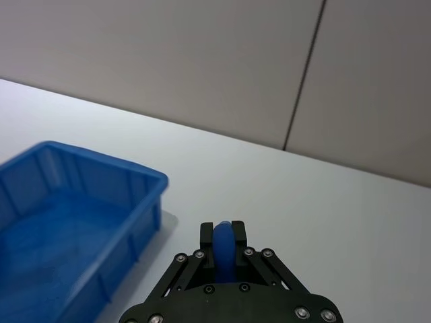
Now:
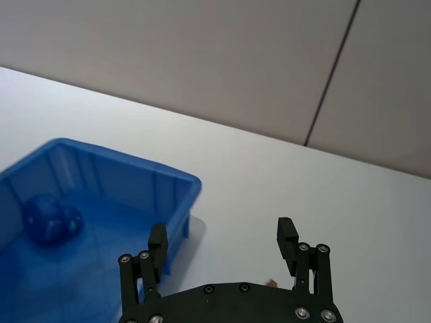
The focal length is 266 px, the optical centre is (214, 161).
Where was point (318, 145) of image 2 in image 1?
[295, 149]
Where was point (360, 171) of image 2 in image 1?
[331, 173]
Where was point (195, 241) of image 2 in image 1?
[166, 233]
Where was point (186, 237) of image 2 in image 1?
[158, 229]
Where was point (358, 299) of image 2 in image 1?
[310, 286]
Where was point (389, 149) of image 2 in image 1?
[359, 153]
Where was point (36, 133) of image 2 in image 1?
[31, 139]
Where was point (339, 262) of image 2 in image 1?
[298, 253]
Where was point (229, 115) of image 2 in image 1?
[211, 122]
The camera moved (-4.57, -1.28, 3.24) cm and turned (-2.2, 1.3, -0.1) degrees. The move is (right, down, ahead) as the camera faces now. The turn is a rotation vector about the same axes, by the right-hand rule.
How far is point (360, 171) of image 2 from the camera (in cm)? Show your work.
Match in image 1: (331, 173)
Lens distortion: small
Without the rotation = (331, 173) rotated by (2.2, -1.3, 0.1) degrees = (324, 163)
Parallax in x = 324 - 360 = -36 px
Pixels from centre = 324 - 214 = 110 px
Depth = (focal length * move right - pixels from centre * move ahead) / parallax = (266 * (-4.57) - 110 * 3.24) / (-36) = (-1215.62 - 356.4) / (-36) = -1572.02 / (-36) = 43.7 cm
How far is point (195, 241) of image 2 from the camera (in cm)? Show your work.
Match in image 1: (166, 233)
Lens distortion: small
Without the rotation = (166, 233) rotated by (2.2, -1.3, 0.1) degrees = (160, 222)
Parallax in x = 160 - 195 = -35 px
Pixels from centre = 160 - 214 = -54 px
Depth = (focal length * move right - pixels from centre * move ahead) / parallax = (266 * (-4.57) - (-54) * 3.24) / (-35) = (-1215.62 - (-174.96)) / (-35) = -1040.66 / (-35) = 29.7 cm
